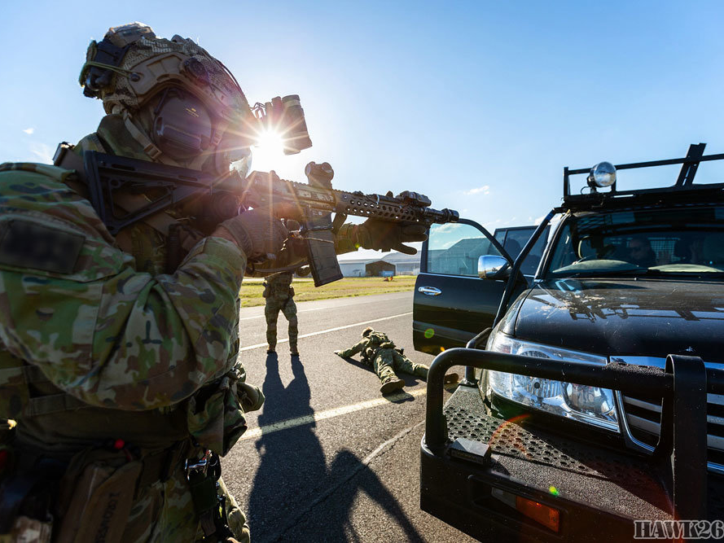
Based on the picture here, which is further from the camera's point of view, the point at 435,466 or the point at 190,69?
the point at 190,69

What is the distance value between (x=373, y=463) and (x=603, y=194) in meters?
2.73

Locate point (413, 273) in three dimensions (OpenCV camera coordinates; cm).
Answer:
(1074, 52, 7382)

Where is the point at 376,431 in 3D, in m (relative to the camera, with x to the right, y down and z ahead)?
(0.14, 1.47, 3.28)

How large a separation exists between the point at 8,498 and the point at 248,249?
3.21ft

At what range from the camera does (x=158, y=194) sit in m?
1.57

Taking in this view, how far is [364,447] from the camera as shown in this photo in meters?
3.02

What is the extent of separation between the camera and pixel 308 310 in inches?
463

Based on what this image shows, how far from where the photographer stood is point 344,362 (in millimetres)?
5616

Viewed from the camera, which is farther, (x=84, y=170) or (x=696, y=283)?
(x=696, y=283)

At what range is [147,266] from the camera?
1367 millimetres

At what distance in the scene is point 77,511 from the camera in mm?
1060

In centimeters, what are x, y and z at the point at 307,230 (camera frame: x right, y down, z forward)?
(-33, -25, 219)

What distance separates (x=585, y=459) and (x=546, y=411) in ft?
0.73

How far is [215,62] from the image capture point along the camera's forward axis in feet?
6.19

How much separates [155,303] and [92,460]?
0.53 m

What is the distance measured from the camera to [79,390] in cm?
99

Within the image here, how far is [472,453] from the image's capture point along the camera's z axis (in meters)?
1.34

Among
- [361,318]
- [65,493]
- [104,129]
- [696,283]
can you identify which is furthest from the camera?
[361,318]

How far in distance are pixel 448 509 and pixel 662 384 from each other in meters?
0.90

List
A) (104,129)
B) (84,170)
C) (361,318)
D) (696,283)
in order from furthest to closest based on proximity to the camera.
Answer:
(361,318) > (696,283) > (104,129) > (84,170)

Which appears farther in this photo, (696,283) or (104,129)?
(696,283)

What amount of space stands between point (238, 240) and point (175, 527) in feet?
3.63
